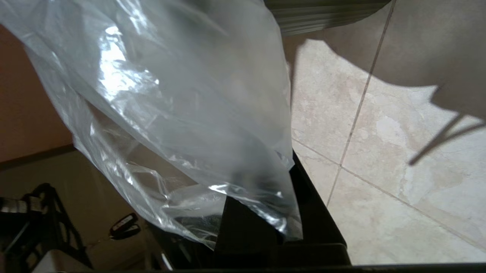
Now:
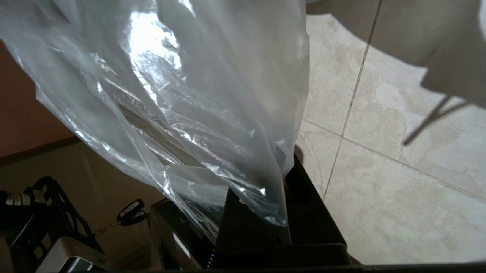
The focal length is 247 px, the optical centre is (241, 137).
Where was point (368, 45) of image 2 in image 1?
[370, 76]
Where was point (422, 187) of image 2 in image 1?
[421, 228]
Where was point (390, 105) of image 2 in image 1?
[391, 140]
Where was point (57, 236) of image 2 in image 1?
[48, 248]
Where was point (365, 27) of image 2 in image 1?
[367, 57]
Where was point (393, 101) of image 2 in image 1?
[394, 136]
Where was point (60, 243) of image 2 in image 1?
[49, 257]
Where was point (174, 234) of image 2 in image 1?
[162, 254]
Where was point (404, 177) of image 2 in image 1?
[404, 216]
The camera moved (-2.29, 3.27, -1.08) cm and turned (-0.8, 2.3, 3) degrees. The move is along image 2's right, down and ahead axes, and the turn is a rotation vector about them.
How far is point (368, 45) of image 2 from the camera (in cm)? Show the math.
In image 1: (370, 76)
Lens distortion: small
Corrected for the turn = (370, 76) rotated by (0.8, -2.3, -3) degrees = (355, 67)
Shift in y = 67 - 45 = 22 px
Pixels from centre = 67 - 137 = -70 px
Depth = (focal length · move down - pixels from centre · move ahead) / shift = (247 · 3.27 - (-70) · (-1.08)) / 22 = (807.69 - 75.6) / 22 = 732.09 / 22 = 33.3 cm
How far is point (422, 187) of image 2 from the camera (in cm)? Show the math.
In image 1: (421, 228)
Lens distortion: small
Corrected for the turn = (421, 228) rotated by (0.8, -2.3, -3) degrees = (410, 213)
Shift in y = 213 - 187 = 26 px
Pixels from centre = 213 - 137 = 76 px
Depth = (focal length · move down - pixels from centre · move ahead) / shift = (247 · 3.27 - 76 · (-1.08)) / 26 = (807.69 - (-82.08)) / 26 = 889.77 / 26 = 34.2 cm
